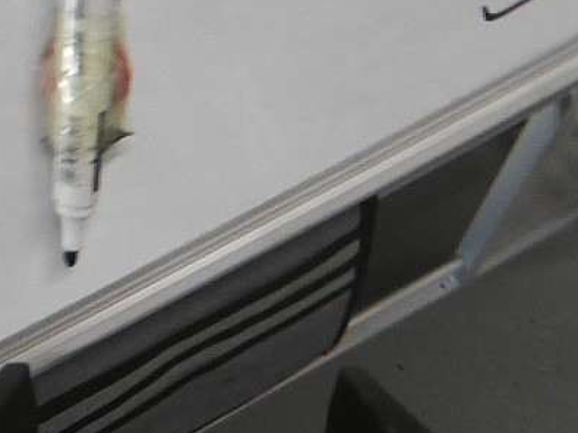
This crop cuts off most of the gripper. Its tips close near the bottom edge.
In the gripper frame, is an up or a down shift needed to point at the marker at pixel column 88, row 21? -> up
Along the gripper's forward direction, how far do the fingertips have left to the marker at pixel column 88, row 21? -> 5.2 in
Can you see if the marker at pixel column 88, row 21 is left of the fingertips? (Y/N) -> Y
